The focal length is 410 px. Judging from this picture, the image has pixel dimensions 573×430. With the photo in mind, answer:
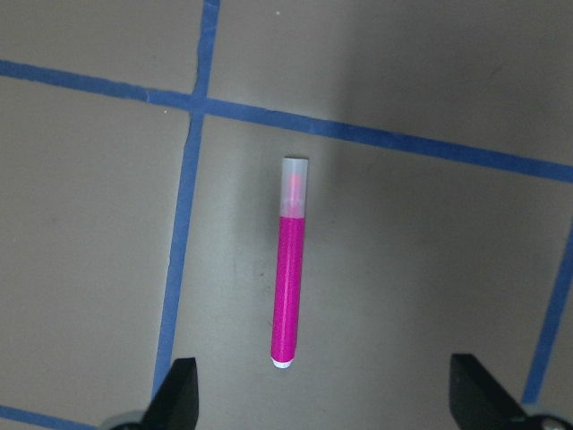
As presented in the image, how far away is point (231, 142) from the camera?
0.243 meters

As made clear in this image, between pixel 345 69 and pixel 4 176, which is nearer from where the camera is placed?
pixel 345 69

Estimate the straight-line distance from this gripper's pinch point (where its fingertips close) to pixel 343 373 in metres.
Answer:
0.109

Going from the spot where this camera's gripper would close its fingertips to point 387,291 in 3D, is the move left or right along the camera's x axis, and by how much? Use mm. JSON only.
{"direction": "right", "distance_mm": 46}

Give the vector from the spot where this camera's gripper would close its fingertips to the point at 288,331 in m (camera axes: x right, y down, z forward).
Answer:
(-0.013, 0.013, 0.094)

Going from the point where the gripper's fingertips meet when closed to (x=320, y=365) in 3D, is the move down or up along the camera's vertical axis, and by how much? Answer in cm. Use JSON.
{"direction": "down", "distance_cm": 3.7}

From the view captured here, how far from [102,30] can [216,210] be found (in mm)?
124

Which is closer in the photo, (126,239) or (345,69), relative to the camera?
(345,69)

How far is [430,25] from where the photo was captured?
8.75 inches

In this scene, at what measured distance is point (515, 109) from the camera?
22.9cm

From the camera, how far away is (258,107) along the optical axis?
0.782 feet

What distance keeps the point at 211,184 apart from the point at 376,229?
10.1 centimetres

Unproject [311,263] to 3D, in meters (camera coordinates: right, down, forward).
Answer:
(0.013, 0.030, 0.251)

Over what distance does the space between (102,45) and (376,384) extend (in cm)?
26.4

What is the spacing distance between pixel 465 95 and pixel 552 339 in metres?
0.157

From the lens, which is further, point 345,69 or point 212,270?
point 212,270

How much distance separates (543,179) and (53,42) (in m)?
0.295

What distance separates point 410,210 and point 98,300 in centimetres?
20.4

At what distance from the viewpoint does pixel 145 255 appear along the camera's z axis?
26.1 centimetres

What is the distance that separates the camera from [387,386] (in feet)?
0.850

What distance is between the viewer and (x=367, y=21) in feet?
0.736

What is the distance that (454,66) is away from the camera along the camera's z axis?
0.226 meters

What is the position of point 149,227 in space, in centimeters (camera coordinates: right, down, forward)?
(-8.8, 0.9, 25.8)

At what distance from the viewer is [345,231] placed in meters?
0.245

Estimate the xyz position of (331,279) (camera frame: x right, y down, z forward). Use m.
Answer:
(0.025, 0.040, 0.251)
